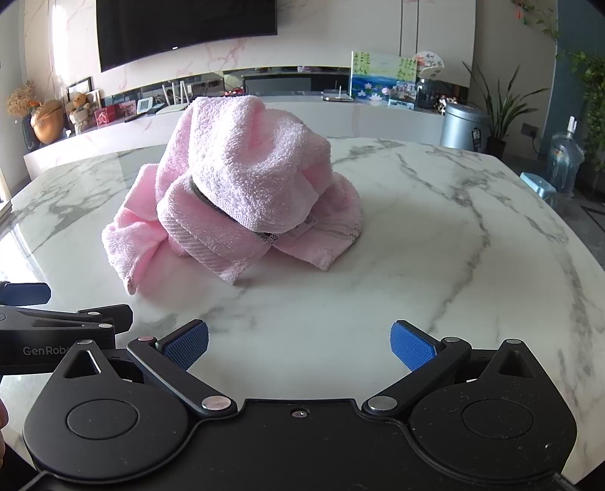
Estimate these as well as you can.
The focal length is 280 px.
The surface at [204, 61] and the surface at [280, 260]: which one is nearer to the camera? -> surface at [280, 260]
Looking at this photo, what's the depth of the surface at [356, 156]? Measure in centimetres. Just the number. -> 41.7
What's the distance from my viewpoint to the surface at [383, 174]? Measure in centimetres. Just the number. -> 36.5
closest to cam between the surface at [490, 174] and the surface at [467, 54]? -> surface at [490, 174]
